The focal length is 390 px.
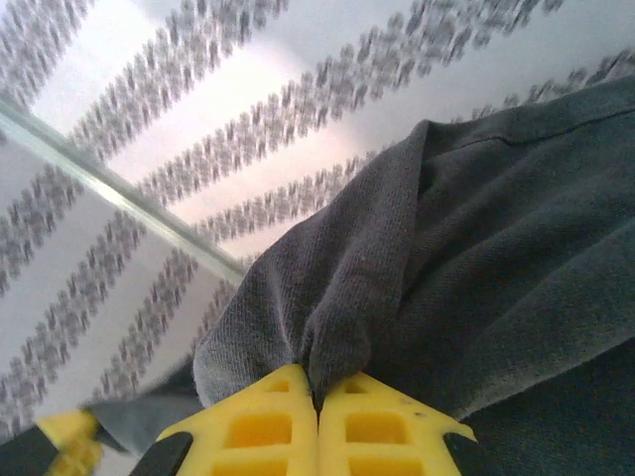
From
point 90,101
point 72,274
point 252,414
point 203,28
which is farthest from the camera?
point 72,274

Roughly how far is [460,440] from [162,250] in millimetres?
824

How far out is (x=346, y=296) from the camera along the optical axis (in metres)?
0.091

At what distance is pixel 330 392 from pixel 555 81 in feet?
1.377

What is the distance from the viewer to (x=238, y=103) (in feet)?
1.668

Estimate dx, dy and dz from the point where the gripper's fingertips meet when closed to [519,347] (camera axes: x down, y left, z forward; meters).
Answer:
(-0.006, -0.055, 0.013)

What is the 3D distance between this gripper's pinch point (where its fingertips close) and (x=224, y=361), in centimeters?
2.5

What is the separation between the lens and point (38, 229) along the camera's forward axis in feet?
2.141

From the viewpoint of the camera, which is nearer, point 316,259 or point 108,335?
point 316,259

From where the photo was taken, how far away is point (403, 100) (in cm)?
44.0

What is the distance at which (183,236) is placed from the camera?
0.824m

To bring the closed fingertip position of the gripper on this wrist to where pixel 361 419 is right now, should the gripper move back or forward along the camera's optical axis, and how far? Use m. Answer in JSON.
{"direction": "back", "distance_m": 0.023}

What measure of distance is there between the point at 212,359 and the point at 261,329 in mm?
15

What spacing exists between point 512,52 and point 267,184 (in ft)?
1.281

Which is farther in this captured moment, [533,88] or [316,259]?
[533,88]

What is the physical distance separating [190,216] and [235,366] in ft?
2.394

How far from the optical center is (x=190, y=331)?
0.824 m

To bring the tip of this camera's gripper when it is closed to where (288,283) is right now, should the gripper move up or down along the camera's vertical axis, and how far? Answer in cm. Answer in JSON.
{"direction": "up", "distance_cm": 2.5}

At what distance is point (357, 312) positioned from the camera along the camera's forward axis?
0.290 ft

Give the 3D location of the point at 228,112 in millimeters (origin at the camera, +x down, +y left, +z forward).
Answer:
(-175, 120, 526)

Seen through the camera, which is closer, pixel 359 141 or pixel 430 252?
pixel 430 252

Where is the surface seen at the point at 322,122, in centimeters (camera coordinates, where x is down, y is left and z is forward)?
(-15.3, -0.7, 49.9)

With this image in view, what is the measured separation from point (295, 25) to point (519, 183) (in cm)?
34.0

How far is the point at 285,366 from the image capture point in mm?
90

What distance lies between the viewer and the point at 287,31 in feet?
1.337

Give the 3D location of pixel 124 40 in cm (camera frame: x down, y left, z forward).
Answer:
(-24.6, 23.5, 47.0)

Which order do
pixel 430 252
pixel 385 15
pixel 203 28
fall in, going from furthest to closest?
1. pixel 203 28
2. pixel 385 15
3. pixel 430 252
